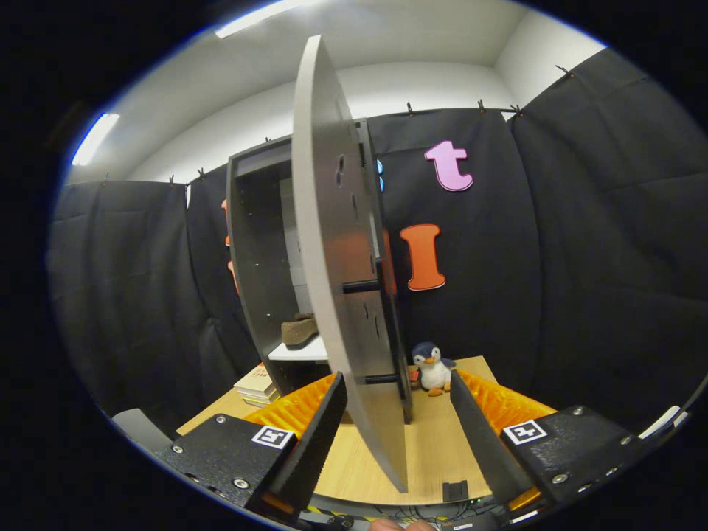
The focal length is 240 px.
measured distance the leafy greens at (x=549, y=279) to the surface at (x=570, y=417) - Not found.
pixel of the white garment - White garment not visible.
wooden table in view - True.
